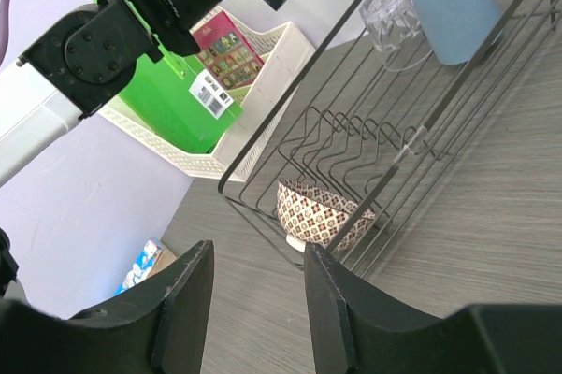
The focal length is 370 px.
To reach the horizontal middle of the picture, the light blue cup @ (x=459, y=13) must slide left.
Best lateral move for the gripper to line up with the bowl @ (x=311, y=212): right.
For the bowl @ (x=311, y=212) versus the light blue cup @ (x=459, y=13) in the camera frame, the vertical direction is down.
